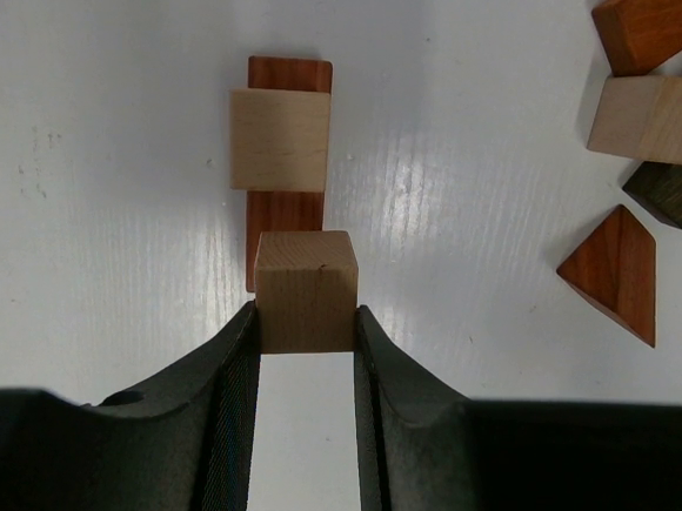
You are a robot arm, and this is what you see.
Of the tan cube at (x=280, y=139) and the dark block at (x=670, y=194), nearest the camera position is the tan cube.
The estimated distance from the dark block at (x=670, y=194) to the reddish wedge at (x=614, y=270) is 4.1 centimetres.
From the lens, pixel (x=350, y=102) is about 17.9 centimetres away.
